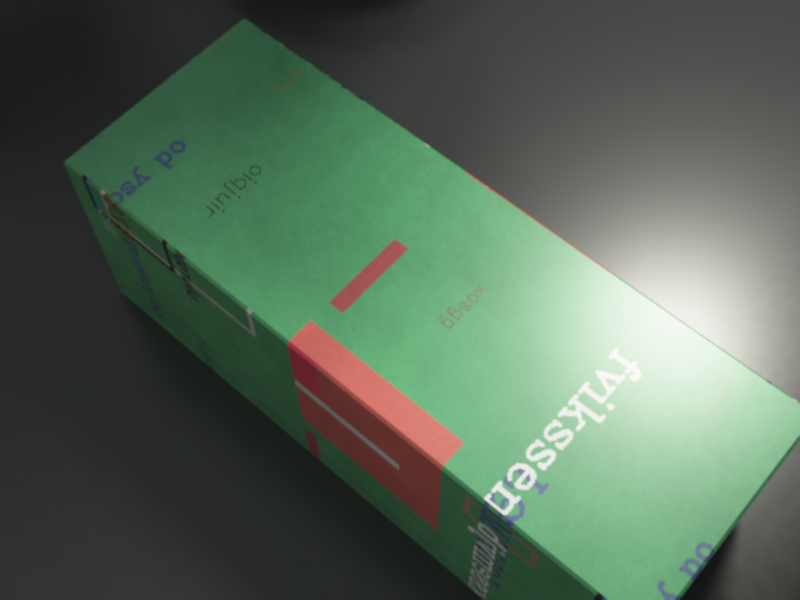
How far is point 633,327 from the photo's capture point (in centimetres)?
28.2

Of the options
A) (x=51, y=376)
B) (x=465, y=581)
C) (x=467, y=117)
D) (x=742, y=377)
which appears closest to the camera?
(x=742, y=377)

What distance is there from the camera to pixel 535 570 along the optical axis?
0.268 m

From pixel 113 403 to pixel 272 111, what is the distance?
0.351ft

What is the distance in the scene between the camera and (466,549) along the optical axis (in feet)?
0.977

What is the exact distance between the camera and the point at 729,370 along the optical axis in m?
0.276

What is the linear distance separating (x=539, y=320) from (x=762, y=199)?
14.4 cm

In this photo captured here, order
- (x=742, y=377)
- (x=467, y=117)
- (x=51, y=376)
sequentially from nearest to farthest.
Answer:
(x=742, y=377)
(x=51, y=376)
(x=467, y=117)

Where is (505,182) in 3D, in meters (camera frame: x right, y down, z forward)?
(0.037, -0.041, 0.393)

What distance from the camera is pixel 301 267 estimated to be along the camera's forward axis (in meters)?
0.292

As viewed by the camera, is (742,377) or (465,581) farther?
(465,581)

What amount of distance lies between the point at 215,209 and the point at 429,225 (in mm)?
57

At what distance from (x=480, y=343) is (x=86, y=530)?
13.7 centimetres

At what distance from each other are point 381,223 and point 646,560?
0.109 meters

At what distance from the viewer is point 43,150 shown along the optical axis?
0.402 metres

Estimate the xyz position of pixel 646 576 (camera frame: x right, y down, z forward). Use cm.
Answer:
(5.5, 6.2, 25.2)

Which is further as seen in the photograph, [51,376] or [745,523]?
[51,376]

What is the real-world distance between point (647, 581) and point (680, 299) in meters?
0.139

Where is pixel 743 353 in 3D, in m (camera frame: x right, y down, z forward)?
(0.109, 0.017, 0.360)

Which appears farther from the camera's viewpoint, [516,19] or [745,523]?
[516,19]

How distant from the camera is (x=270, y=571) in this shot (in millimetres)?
327

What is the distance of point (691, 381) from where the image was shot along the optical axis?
275 millimetres

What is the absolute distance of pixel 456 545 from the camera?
0.302 metres
